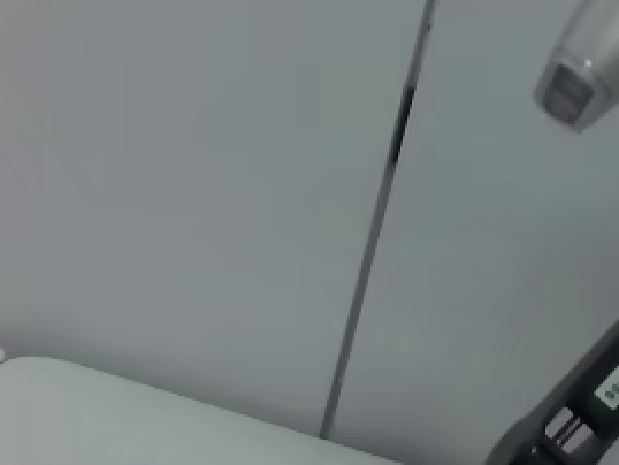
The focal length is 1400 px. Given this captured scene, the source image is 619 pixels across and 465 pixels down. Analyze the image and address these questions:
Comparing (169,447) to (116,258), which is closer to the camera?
(169,447)

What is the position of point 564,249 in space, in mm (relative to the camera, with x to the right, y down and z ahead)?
(138, 10, 773)

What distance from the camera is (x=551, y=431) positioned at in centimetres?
48.7

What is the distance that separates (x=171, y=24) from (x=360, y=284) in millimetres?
181

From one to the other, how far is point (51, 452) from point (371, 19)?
0.288 meters

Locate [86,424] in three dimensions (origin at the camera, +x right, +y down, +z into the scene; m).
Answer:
(-0.120, 0.103, 0.743)

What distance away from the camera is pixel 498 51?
76.0cm

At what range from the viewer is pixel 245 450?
29.85 inches

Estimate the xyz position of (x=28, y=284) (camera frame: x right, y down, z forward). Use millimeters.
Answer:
(-171, 31, 844)

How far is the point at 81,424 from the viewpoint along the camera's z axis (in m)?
0.742

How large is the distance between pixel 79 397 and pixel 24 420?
0.174 feet

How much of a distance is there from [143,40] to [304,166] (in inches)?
4.58

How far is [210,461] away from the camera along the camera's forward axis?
73.3 centimetres

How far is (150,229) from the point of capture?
821 millimetres

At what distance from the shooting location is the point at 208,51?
0.793m

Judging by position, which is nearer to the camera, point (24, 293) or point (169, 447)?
point (169, 447)

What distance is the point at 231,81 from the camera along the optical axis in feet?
2.601

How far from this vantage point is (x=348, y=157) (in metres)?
0.787

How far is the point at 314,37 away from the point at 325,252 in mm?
120

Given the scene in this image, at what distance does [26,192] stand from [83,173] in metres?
0.039
